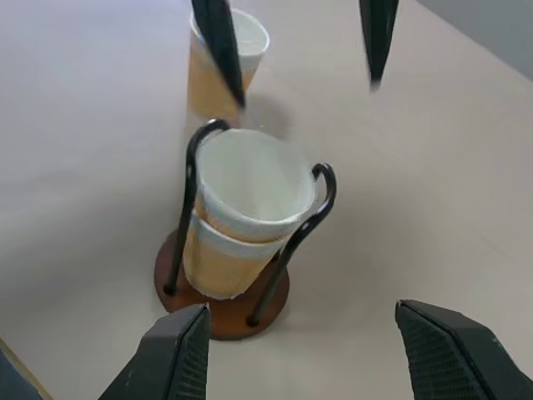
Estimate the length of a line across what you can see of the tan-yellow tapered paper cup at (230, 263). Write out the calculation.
Physical span ≈ 5.2 cm
Edge pixels: (184, 250), (259, 271)
Span in the image = sqrt((259 - 184)^2 + (271 - 250)^2) = 78 px
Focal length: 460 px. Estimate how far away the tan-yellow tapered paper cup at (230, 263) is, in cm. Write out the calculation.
Depth = focal length * physical span / span in the image = 460 * 5.2 / 78 = 30.7 cm
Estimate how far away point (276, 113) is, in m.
0.483
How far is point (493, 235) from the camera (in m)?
0.491
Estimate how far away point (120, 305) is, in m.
0.323
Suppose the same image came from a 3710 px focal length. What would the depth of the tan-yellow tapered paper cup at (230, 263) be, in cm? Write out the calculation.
Depth = focal length * physical span / span in the image = 3710 * 5.2 / 78 = 247.3 cm
